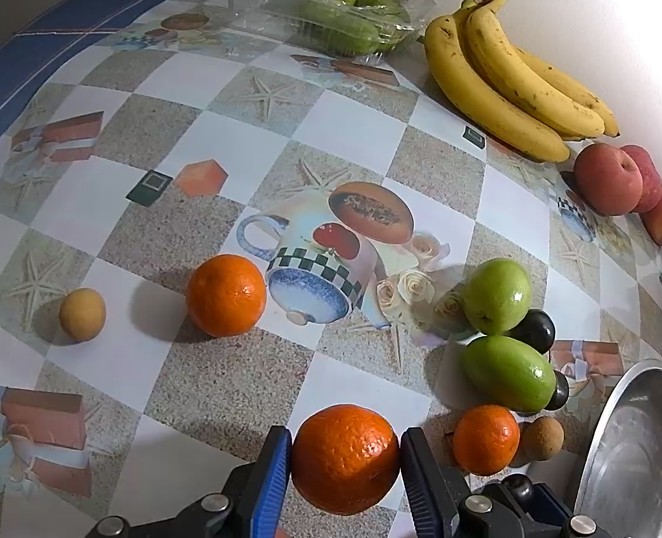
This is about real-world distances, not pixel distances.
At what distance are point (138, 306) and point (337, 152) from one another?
154 millimetres

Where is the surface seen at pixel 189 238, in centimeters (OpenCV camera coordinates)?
(-7.7, -1.9, 18.5)

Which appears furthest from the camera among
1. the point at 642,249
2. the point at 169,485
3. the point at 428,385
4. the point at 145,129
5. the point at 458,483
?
the point at 642,249

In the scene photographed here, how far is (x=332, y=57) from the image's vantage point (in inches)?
11.30

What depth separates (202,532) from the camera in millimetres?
56

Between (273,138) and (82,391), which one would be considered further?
(273,138)

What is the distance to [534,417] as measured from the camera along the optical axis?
7.16 inches

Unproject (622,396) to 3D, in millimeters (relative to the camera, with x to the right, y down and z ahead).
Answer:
(219, 82, 189)

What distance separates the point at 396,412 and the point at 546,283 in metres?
0.149

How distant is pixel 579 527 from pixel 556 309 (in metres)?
0.199

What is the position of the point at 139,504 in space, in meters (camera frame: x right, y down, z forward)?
(-0.092, 0.104, 0.122)

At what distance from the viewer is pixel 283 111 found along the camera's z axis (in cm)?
23.8

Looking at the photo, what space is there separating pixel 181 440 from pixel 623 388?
10.50 inches

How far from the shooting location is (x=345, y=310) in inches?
7.29

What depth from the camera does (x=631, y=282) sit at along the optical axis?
259mm

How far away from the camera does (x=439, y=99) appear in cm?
29.2

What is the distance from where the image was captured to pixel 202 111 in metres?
0.225

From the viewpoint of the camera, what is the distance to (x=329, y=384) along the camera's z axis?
0.167m

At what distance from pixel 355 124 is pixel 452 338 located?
16.2 cm

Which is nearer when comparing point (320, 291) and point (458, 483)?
point (458, 483)

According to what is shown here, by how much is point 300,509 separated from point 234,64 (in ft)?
1.023

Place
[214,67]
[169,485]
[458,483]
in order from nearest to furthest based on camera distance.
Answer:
[458,483], [169,485], [214,67]

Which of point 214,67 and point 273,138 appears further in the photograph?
point 214,67
